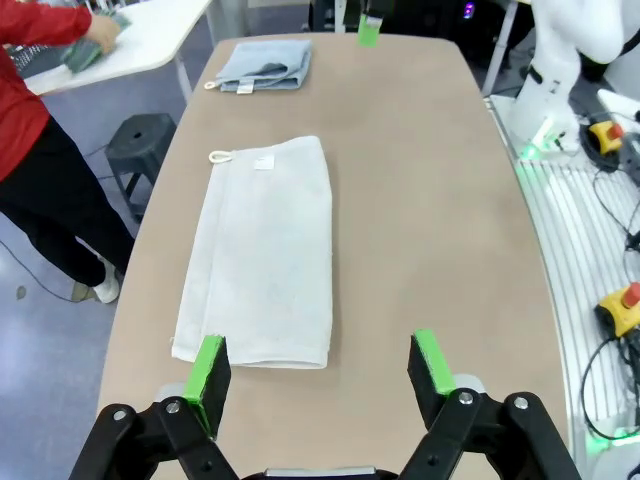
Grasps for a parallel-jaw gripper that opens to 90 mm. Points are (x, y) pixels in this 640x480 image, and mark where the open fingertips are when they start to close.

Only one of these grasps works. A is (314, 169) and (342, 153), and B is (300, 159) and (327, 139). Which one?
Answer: B

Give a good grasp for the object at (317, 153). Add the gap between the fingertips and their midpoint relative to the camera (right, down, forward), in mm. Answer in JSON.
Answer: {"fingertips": [[305, 155], [323, 144]], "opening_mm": 39, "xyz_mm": [-8, -154, 563]}

